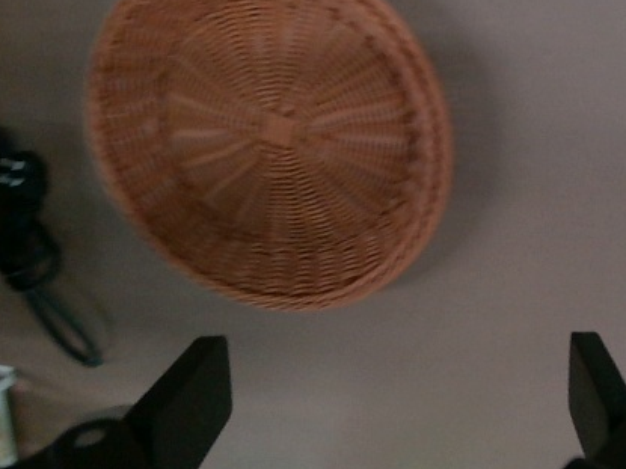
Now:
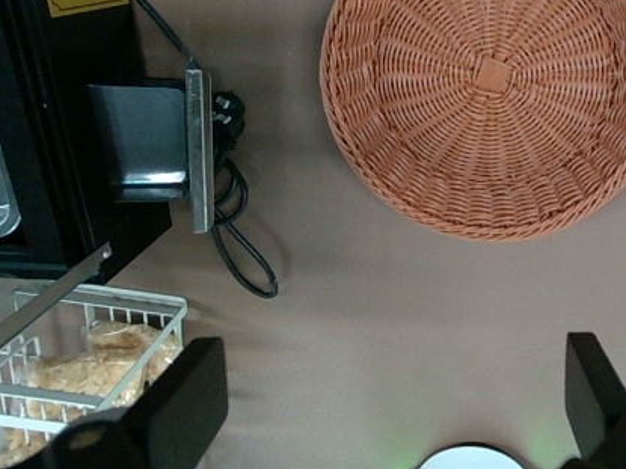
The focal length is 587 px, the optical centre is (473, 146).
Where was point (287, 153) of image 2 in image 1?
[94, 214]
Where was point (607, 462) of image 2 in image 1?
on the gripper
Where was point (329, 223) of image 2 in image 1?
[147, 288]
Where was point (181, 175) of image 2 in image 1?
out of view
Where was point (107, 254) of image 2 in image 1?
out of view
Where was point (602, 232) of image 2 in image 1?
[431, 298]
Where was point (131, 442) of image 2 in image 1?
on the gripper
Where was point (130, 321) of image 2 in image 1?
out of view
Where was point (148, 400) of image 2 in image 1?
on the gripper
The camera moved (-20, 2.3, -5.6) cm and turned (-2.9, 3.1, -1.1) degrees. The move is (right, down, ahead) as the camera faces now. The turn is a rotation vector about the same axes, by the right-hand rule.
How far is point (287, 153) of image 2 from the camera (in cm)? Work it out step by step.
Match in image 1: (94, 214)
Lens distortion: small
Corrected for the turn = (94, 214) rotated by (2.9, -3.1, 1.1) degrees = (48, 178)
Shift in x = 48 - 287 = -239 px
Pixels from centre = 48 - 473 = -425 px
Depth = (focal length * move right - pixels from centre * move ahead) / shift = (587 * (-20) - (-425) * (-5.6)) / (-239) = (-11740 - 2380) / (-239) = -14120 / (-239) = 59.1 cm
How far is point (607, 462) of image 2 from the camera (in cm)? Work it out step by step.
Match in image 1: it moves with the camera, so can't triangulate
Depth: about 9.1 cm
